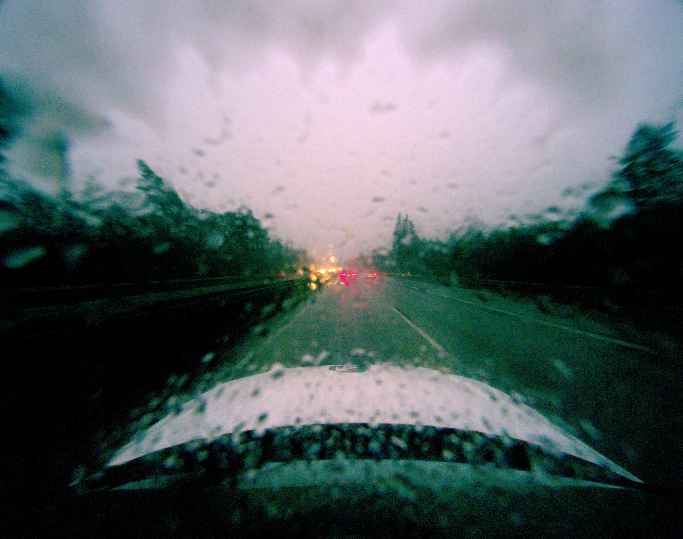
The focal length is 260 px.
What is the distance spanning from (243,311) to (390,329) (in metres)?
4.94

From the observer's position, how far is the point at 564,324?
6760mm

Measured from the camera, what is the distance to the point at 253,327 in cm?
702

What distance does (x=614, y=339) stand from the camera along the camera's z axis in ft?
17.7

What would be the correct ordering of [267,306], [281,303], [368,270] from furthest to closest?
[368,270], [281,303], [267,306]

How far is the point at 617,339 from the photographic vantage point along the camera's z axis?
212 inches

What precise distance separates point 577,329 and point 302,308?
8320mm

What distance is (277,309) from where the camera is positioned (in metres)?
9.70

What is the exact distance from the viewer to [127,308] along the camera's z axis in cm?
480

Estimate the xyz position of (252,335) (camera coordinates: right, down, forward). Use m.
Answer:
(-2.24, 1.59, 6.12)

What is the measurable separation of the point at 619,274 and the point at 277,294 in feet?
85.0

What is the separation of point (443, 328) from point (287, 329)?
13.6 feet

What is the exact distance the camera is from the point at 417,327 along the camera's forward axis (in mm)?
6676

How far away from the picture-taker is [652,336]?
5.50 m

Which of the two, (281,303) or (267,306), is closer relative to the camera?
(267,306)

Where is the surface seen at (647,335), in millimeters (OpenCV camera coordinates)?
(6560, 1463, 5566)

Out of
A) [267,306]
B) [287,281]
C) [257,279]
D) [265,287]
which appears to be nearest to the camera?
[267,306]

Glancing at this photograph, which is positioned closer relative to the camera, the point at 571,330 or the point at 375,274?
the point at 571,330

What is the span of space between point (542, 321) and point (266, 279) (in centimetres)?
1109

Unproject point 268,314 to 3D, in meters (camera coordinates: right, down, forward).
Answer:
(-2.64, 1.57, 8.67)

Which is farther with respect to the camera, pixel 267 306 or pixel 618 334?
pixel 267 306

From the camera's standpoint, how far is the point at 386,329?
651 centimetres

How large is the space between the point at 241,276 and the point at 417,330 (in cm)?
656
